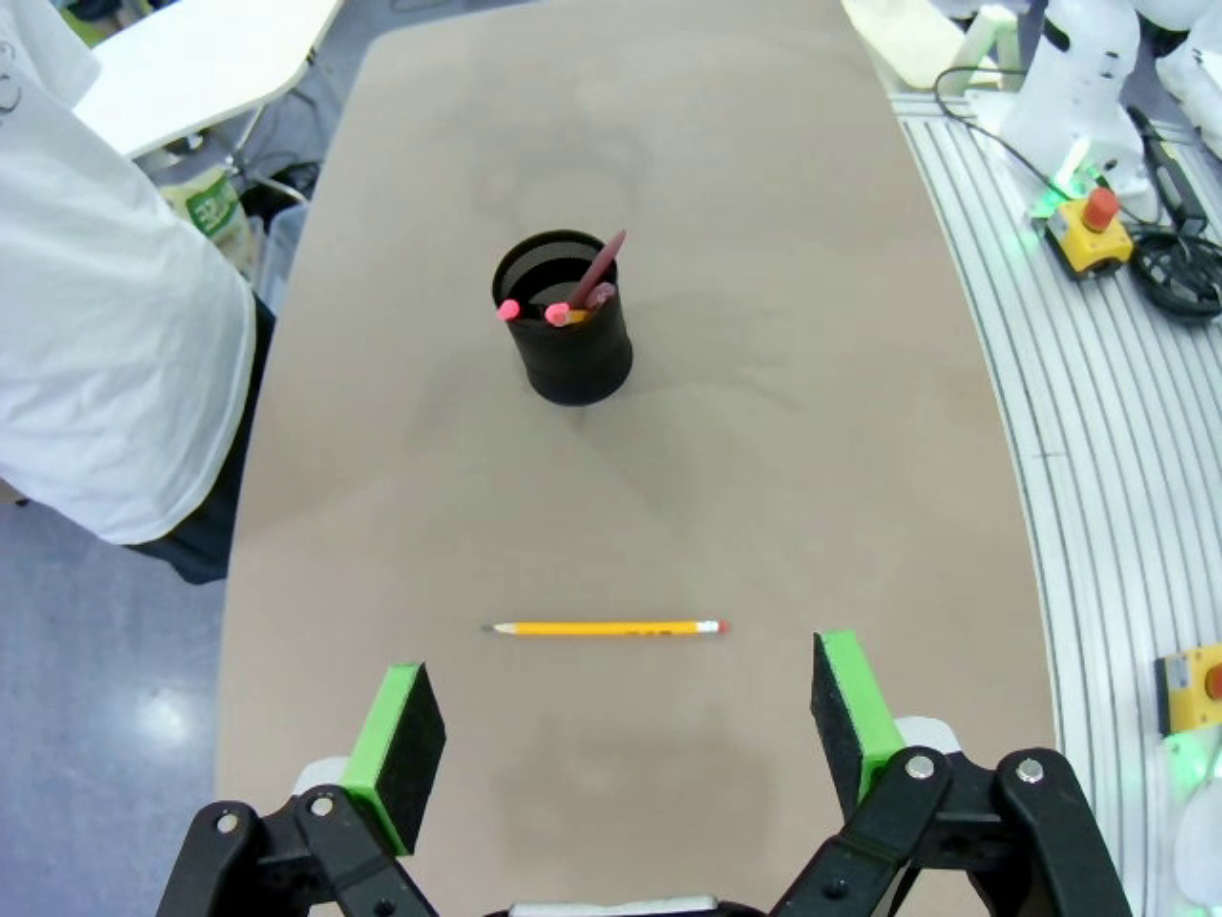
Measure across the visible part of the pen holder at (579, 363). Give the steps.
True size ≈ 12.3 cm
Edge pixels: (545, 234), (577, 403)
Size in pixels = √((577 − 545)² + (403 − 234)²) = 172 px
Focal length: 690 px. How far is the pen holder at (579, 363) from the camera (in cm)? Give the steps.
Distance = focal length × true size / size in pixels = 690 × 12.3 / 172 = 49.3 cm
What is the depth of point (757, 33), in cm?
66.0
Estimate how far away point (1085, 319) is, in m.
0.63
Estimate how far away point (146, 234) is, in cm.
50.6
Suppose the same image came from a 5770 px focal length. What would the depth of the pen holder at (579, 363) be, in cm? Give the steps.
Distance = focal length × true size / size in pixels = 5770 × 12.3 / 172 = 412.6 cm
